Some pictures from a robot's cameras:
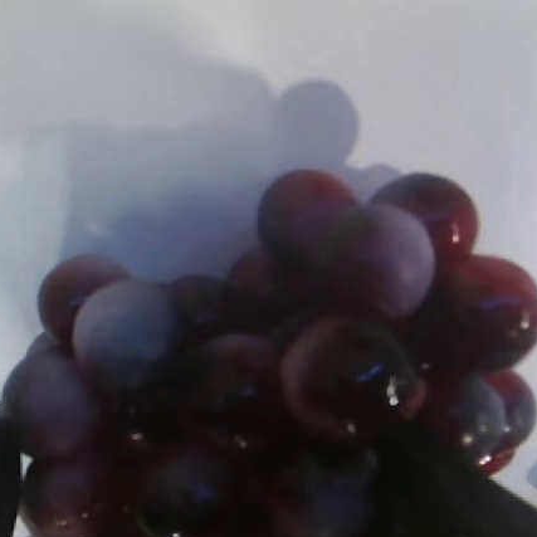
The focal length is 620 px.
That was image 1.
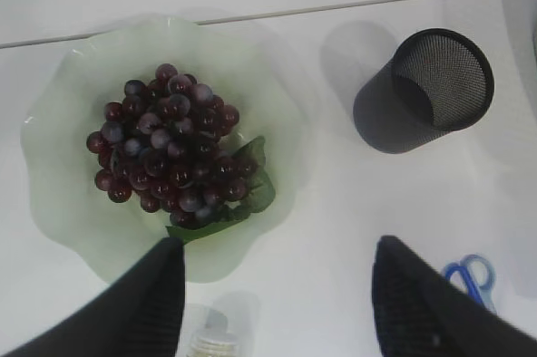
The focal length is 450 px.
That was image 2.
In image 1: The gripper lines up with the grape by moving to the left.
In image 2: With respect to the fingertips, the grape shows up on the left side of the frame.
